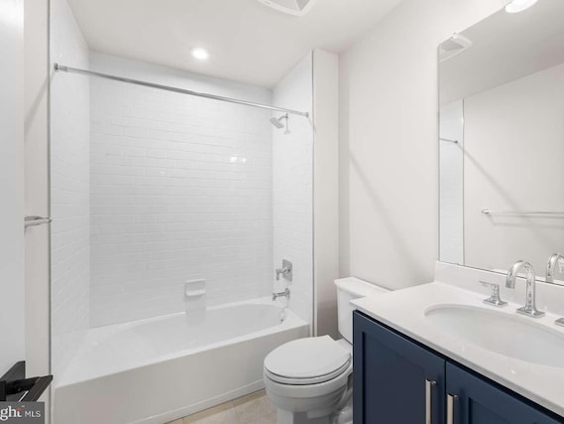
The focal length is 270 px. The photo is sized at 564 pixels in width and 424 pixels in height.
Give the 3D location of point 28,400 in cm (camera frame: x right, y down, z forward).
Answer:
(-45, 33, 50)

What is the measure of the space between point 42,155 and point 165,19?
1.14 metres

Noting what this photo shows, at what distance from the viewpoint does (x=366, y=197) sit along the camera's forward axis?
6.25 ft

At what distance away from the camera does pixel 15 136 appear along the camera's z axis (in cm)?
54

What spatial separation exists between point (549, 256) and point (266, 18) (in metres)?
1.98

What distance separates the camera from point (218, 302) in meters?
2.64

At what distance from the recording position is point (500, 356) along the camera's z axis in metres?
0.73

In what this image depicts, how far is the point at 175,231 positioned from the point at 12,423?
2.08 metres

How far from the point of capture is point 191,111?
253 cm

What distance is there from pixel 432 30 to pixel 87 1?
201cm

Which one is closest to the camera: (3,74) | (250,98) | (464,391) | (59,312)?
(3,74)

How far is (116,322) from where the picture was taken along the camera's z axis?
229 centimetres

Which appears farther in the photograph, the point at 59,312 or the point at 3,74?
the point at 59,312

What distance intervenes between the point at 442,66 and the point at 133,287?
8.94 ft

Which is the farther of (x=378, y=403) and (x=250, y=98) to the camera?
(x=250, y=98)

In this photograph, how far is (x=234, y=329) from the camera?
2597 mm

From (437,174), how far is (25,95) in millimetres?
1981

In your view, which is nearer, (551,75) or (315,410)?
(551,75)

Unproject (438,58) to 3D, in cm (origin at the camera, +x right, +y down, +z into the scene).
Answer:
(84, -82, 140)

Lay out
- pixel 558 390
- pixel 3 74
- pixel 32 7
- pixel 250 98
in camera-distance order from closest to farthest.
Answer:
pixel 3 74 → pixel 558 390 → pixel 32 7 → pixel 250 98

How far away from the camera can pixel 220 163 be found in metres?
2.64

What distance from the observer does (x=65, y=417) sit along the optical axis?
1.50 metres

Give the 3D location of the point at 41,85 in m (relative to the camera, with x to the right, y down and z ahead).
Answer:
(-1.19, -0.62, 1.38)
